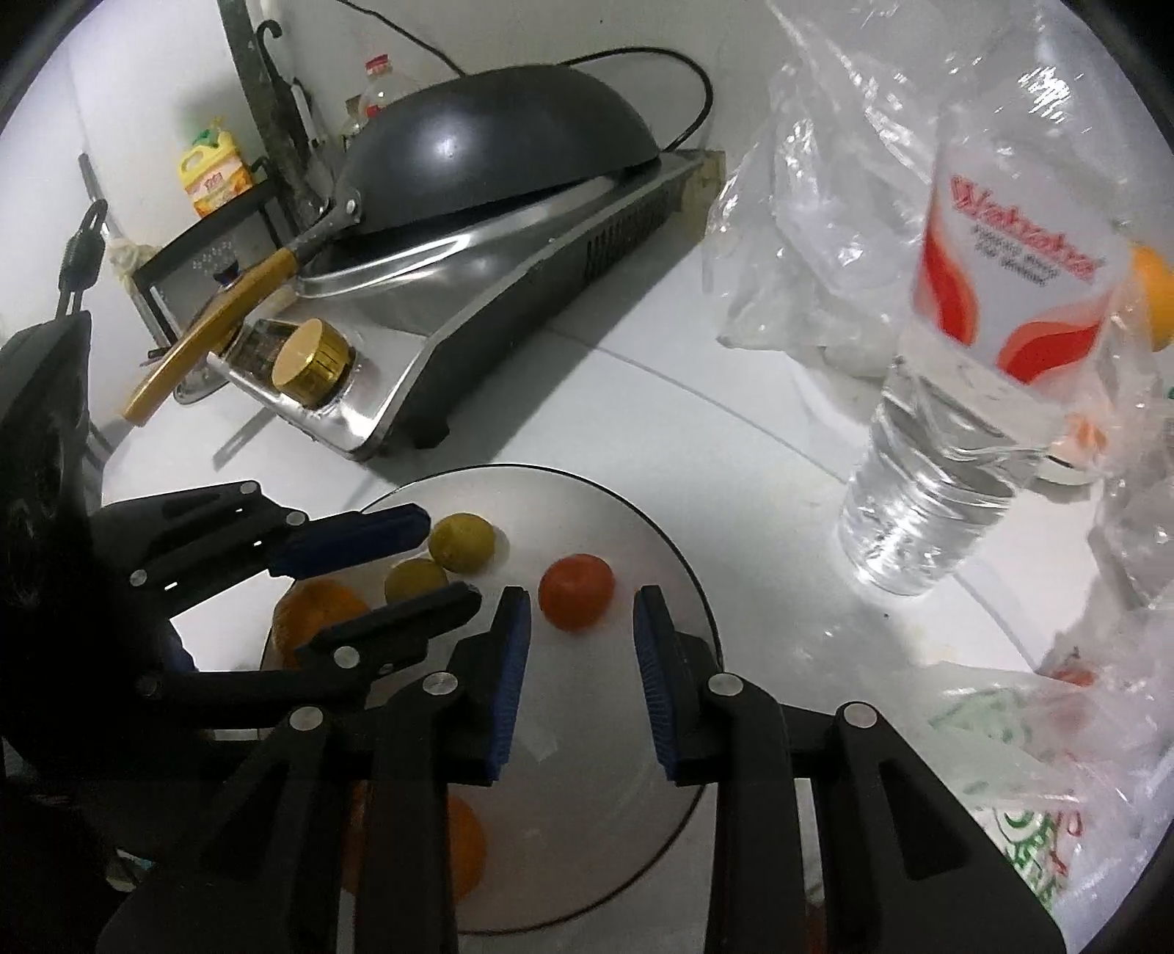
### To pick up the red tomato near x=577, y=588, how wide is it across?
2.5 cm

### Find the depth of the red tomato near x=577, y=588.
15.4 cm

